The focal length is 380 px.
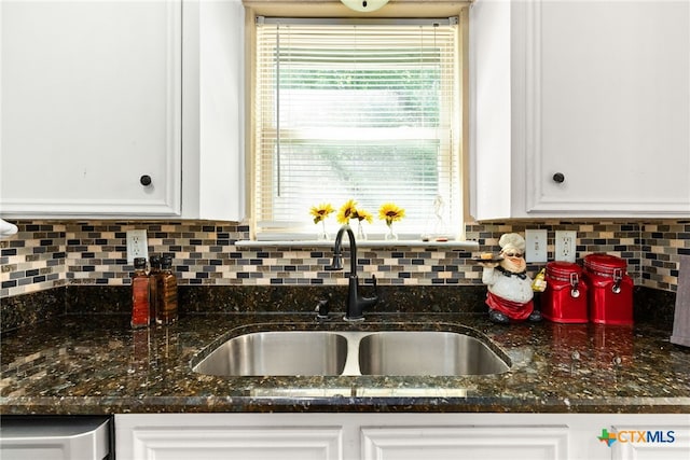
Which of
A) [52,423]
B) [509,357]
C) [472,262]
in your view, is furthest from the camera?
[472,262]

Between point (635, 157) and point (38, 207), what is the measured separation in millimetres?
1832

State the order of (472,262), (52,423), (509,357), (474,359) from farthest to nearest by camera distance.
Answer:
(472,262), (474,359), (509,357), (52,423)

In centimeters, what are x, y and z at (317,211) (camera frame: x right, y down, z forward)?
(-11, -7, 153)

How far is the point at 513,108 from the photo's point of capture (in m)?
1.18

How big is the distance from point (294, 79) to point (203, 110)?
526mm

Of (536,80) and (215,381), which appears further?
(536,80)

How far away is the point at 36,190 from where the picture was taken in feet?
3.90

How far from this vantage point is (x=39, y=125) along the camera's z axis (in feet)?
3.88

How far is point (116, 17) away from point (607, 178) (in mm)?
1588

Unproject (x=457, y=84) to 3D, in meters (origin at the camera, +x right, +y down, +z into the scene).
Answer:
(0.47, -0.60, 1.58)

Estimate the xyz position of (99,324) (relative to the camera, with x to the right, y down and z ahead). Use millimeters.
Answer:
(-881, 341, 1379)

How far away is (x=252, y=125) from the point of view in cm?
158

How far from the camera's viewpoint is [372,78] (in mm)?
1627

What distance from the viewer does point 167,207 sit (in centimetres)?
121

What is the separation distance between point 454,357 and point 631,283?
70 centimetres

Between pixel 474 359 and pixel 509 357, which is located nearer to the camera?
pixel 509 357

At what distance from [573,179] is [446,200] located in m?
0.52

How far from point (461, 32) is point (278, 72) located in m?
0.76

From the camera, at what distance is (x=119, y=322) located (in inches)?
55.4

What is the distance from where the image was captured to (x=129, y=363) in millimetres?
997

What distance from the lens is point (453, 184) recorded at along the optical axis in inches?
63.6
